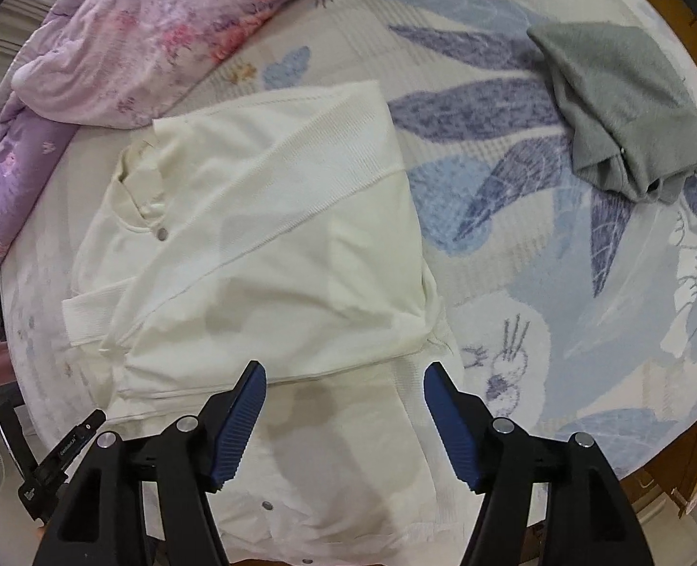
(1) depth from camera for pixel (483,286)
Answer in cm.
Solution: 25 centimetres.
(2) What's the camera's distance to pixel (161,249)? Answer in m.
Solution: 0.31 metres.
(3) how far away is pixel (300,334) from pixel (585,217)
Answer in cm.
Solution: 30 centimetres.
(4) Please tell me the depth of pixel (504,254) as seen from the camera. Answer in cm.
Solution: 24 centimetres.
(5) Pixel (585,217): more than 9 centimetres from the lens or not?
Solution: Yes.
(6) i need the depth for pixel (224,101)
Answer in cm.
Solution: 29 centimetres.
